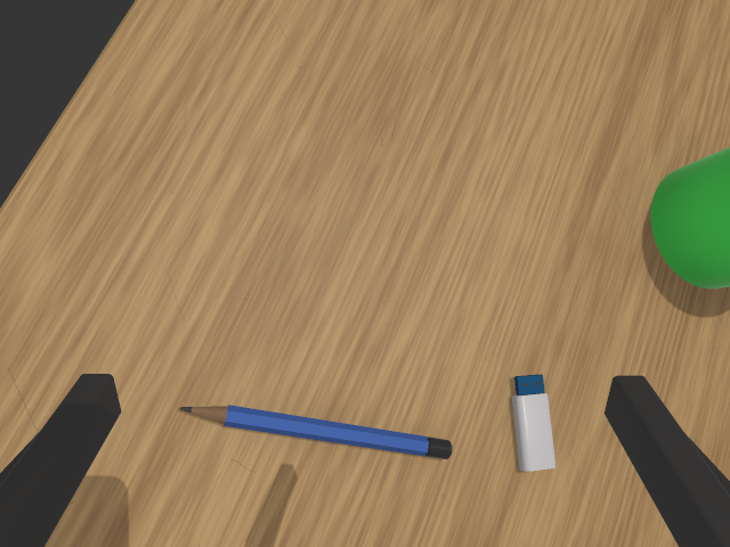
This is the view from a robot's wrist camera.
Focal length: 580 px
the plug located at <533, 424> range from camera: 27.2 centimeters
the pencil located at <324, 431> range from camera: 24.4 centimeters
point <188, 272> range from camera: 24.7 centimeters
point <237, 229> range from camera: 25.6 centimeters
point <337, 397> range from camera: 25.6 centimeters
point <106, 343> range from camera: 23.4 centimeters
